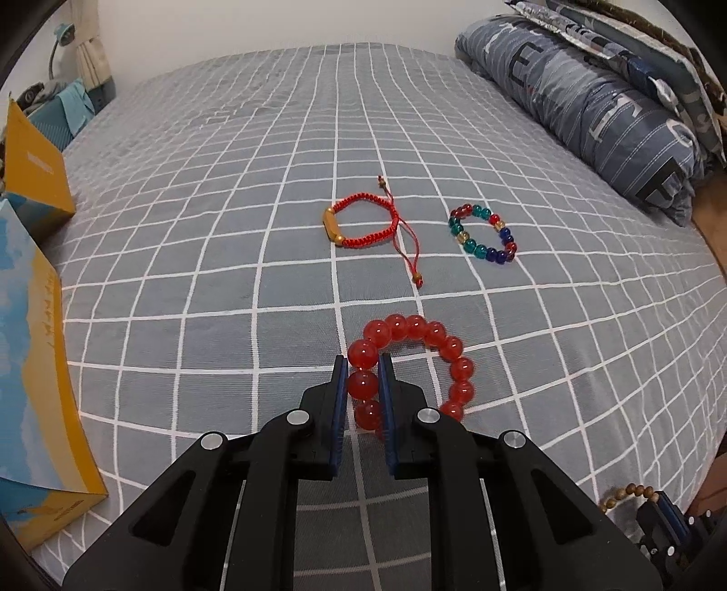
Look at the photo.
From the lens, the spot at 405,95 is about 19.4 in away.
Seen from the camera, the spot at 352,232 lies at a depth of 8.1 in.
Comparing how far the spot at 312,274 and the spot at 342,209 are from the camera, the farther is the spot at 342,209.
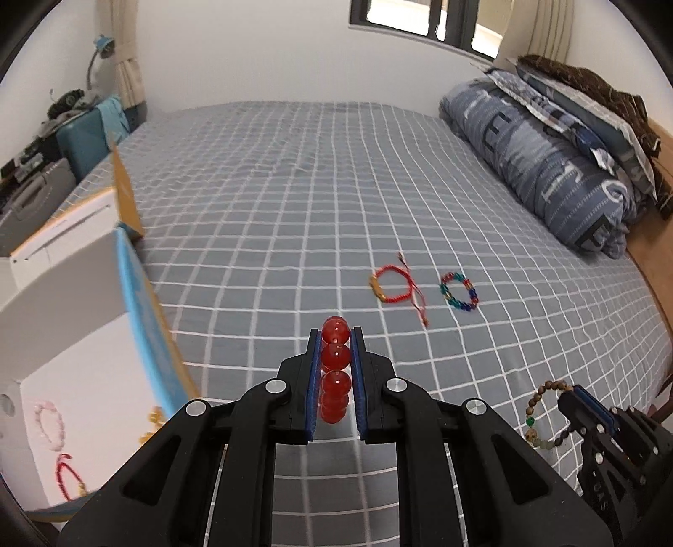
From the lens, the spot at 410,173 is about 25.1 in away.
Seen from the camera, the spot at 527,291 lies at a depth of 13.9 in.
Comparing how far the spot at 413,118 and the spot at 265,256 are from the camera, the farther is the spot at 413,118.
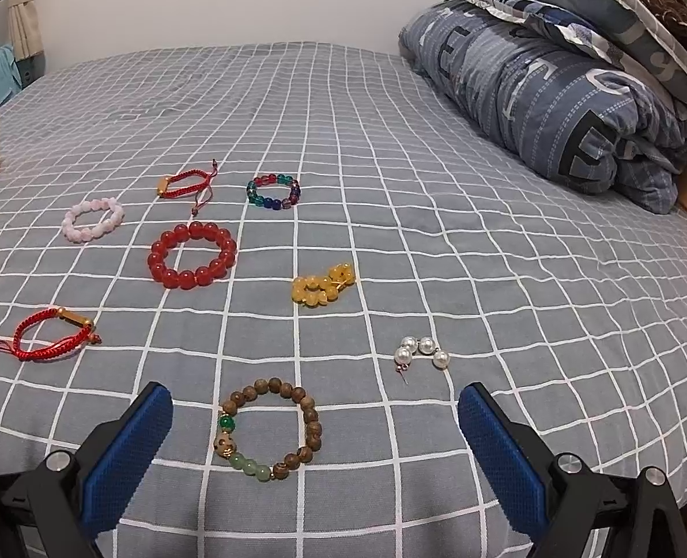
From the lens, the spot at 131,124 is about 21.6 in away.
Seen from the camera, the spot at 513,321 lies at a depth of 10.3 in.
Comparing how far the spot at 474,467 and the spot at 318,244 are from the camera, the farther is the spot at 318,244.
